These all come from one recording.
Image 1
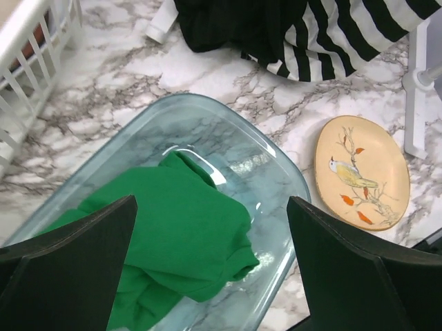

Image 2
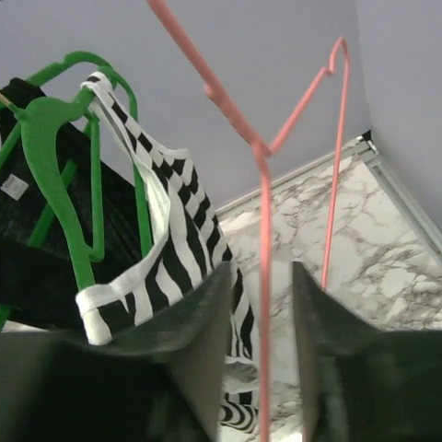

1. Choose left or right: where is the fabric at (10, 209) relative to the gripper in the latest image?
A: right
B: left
B
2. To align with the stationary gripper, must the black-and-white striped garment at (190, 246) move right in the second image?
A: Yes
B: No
A
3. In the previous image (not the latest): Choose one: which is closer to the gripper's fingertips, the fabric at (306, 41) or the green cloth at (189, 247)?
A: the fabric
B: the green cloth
B
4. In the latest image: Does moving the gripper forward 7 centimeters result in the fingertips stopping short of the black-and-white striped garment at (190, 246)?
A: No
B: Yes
B
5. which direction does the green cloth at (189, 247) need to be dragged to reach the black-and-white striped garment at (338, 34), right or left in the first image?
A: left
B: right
B
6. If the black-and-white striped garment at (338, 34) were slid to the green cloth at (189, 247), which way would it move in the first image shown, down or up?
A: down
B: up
A
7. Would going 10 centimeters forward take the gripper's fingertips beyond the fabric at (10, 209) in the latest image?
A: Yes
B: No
B
